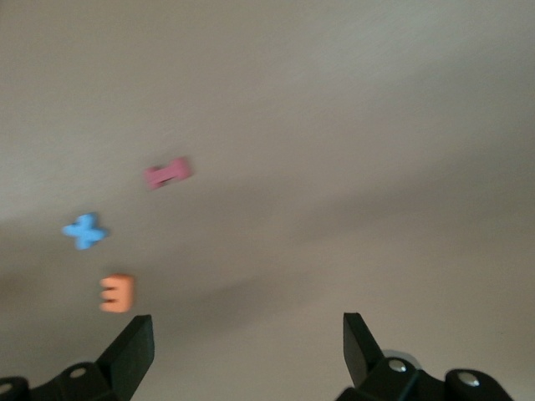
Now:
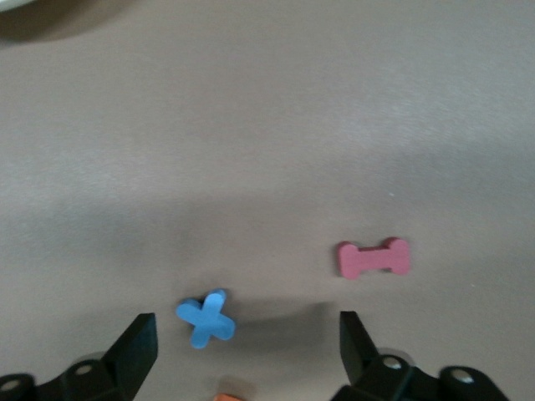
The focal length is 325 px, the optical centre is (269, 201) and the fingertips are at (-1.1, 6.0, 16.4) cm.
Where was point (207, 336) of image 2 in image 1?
[86, 240]
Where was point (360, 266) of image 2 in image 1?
[155, 180]
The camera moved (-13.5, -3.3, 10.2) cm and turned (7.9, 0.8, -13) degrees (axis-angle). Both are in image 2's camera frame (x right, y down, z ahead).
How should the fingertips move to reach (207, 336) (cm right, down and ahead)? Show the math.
Same point in image 1: (86, 240)
Lens distortion: small
Without the rotation = (86, 240) rotated by (-7.9, -0.8, 13) degrees = (67, 242)
Shift in x = 67 - 207 = -140 px
Pixels from centre = 67 - 269 = -202 px
Depth = (focal length * move right - pixels from centre * move ahead) / shift = (325 * (-13.5) - (-202) * 10.2) / (-140) = (-4387.5 - (-2060.4)) / (-140) = -2327.1 / (-140) = 16.6 cm
Right of the camera = (x - centre x) * depth / focal length = (207 - 269) * 16.6 / 325 = -3.2 cm
Down from the camera = (y - centre y) * depth / focal length = (336 - 201) * 16.6 / 325 = 6.9 cm
From the fingertips = (right, down, depth) - fingertips = (-3.2, 6.9, 16.6) - (-1.1, 6.0, 16.4) = (-2.1, 0.9, 0.2) cm
Would the fingertips close on that exact spot? maybe
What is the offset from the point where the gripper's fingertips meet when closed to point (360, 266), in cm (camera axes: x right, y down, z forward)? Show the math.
Same point in image 1: (155, 180)
Lens distortion: small
Without the rotation = (155, 180) rotated by (-7.9, -0.8, 13) degrees = (153, 199)
Shift in x = 153 - 360 = -207 px
Pixels from centre = 153 - 269 = -116 px
Depth = (focal length * move right - pixels from centre * move ahead) / shift = (325 * (-13.5) - (-116) * 10.2) / (-207) = (-4387.5 - (-1183.2)) / (-207) = -3204.3 / (-207) = 15.5 cm
Right of the camera = (x - centre x) * depth / focal length = (360 - 269) * 15.5 / 325 = 4.3 cm
Down from the camera = (y - centre y) * depth / focal length = (266 - 201) * 15.5 / 325 = 3.1 cm
From the fingertips = (right, down, depth) - fingertips = (4.3, 3.1, 15.5) - (-1.1, 6.0, 16.4) = (5.4, -2.9, -0.9) cm
Would the fingertips close on that exact spot? no
